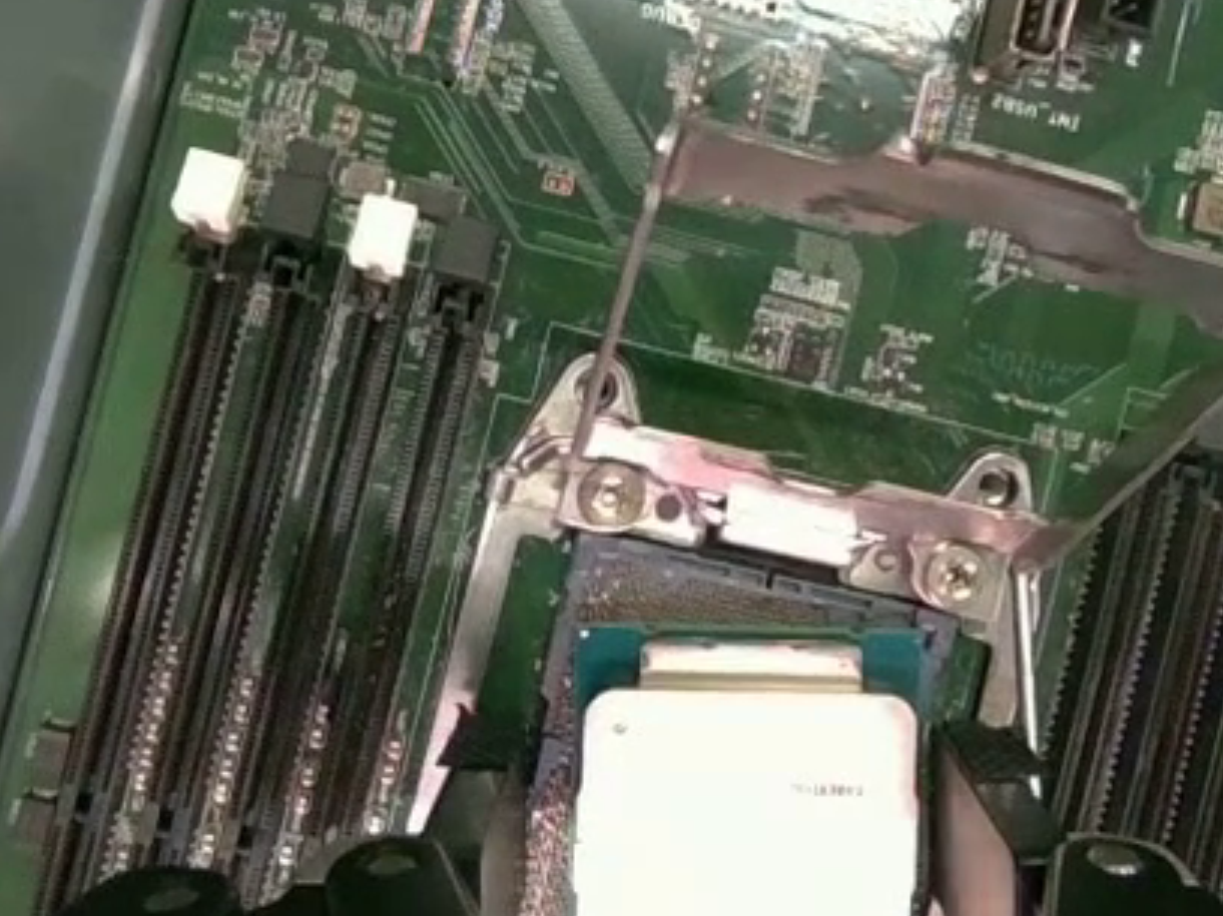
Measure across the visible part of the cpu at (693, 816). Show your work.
Real span ≈ 4.3 cm
Opposite edges: (572, 814), (918, 822)
Apparent span = √((918 - 572)² + (822 - 814)²) = 346 px
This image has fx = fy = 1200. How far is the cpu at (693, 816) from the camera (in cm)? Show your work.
Depth = focal length × real span / apparent span = 1200 × 4.3 / 346 = 14.9 cm
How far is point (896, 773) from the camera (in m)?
0.148
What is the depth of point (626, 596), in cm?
15.5
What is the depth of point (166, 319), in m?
0.152
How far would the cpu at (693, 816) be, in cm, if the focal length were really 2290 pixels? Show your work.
Depth = focal length × real span / apparent span = 2290 × 4.3 / 346 = 28.5 cm
